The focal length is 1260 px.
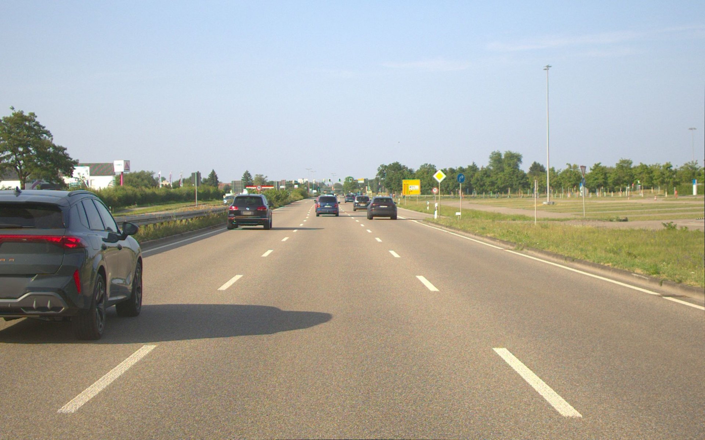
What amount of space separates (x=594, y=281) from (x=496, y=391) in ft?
46.2

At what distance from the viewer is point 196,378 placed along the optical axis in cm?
1061

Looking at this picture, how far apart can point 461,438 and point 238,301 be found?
10605mm

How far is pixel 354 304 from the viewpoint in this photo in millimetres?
18066

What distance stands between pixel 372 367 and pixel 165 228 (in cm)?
3183

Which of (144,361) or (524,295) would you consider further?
(524,295)

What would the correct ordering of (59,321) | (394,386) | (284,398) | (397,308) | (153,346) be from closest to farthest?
1. (284,398)
2. (394,386)
3. (59,321)
4. (153,346)
5. (397,308)

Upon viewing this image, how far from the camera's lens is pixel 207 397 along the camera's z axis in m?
9.66

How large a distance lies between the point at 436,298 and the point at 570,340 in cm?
556

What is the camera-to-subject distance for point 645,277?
23.7m

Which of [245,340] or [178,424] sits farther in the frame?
[245,340]

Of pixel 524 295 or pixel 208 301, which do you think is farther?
pixel 524 295

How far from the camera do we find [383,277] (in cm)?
2394

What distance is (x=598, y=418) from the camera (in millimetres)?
8864

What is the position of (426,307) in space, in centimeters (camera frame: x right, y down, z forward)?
(106, 128, 1761)

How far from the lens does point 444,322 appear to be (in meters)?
15.7

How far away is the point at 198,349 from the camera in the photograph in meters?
12.4

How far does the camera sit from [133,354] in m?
12.1

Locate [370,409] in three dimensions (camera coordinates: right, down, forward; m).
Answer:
(0.15, 1.39, 9.07)

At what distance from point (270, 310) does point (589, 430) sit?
29.8 feet

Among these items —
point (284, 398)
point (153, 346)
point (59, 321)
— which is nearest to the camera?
point (284, 398)

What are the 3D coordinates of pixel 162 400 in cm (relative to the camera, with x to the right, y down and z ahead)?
(-142, 139, 949)

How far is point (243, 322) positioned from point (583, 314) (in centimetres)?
465
